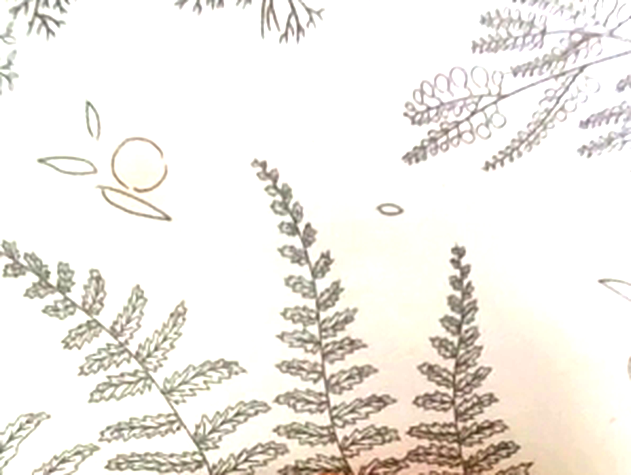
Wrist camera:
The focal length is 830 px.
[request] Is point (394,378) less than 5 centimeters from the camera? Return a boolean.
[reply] false
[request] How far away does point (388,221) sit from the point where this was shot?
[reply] roughly 10.8 centimeters
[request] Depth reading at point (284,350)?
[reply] roughly 11.0 centimeters
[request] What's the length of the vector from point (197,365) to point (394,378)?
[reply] roughly 2.6 centimeters
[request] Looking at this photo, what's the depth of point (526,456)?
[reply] roughly 10.5 centimeters
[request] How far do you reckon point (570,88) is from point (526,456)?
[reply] roughly 4.8 centimeters
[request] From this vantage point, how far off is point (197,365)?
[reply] roughly 11.1 centimeters
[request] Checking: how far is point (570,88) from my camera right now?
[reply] roughly 10.6 centimeters
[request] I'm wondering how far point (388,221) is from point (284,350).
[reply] roughly 2.2 centimeters
